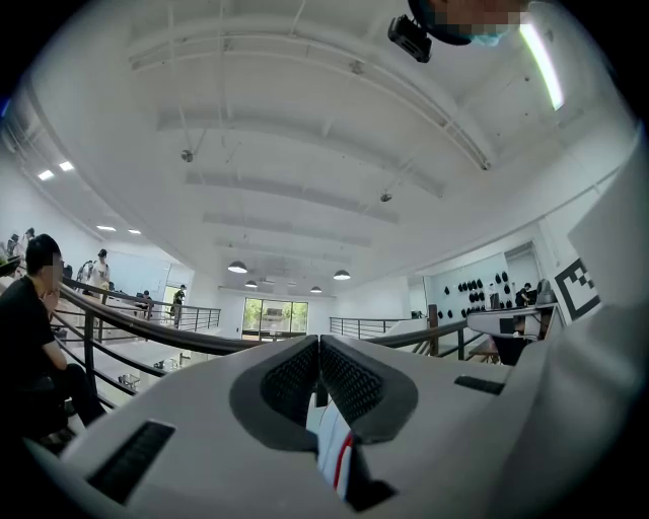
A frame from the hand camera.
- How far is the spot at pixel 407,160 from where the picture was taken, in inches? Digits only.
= 101.2
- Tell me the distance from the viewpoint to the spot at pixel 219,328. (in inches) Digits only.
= 264.2
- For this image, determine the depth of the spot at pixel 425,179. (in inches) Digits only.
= 116.8
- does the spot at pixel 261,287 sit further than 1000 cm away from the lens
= no
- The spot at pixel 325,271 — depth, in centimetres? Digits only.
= 800.5
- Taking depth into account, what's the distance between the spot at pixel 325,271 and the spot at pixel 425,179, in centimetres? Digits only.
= 608.0
